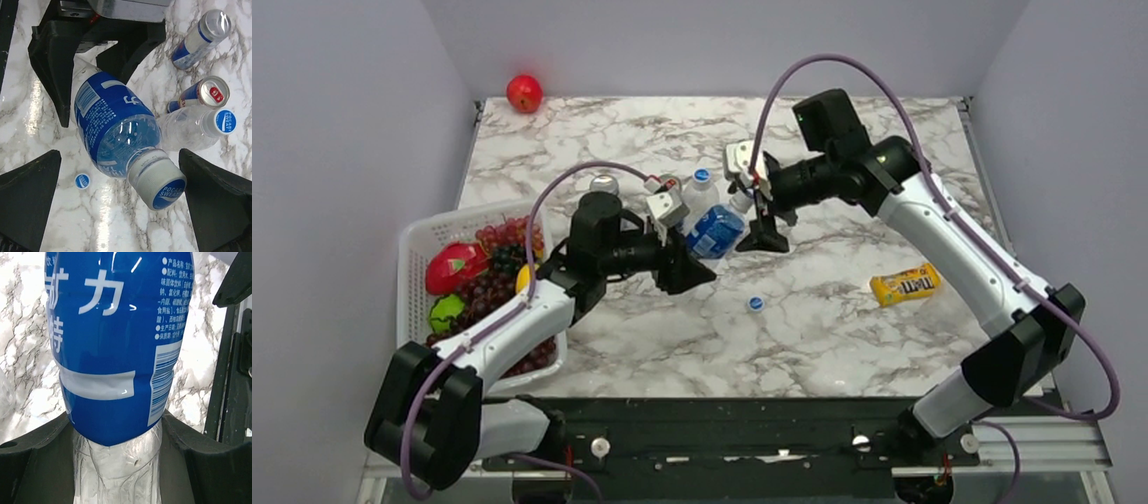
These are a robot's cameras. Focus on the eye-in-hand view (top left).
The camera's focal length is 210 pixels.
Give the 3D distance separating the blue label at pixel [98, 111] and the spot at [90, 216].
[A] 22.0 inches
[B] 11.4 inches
[B] 11.4 inches
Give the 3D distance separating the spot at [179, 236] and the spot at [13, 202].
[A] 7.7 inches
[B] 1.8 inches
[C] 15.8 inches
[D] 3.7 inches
[C] 15.8 inches
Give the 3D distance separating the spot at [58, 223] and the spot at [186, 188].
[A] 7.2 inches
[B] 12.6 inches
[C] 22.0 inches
[B] 12.6 inches
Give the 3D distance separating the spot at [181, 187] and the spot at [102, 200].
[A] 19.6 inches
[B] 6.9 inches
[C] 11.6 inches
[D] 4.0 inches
[C] 11.6 inches
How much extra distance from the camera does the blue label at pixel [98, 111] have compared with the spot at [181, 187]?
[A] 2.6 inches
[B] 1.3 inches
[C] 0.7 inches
[B] 1.3 inches
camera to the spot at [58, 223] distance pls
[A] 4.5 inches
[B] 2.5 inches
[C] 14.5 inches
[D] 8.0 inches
[C] 14.5 inches
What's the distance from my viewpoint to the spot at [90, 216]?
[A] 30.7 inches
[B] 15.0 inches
[B] 15.0 inches
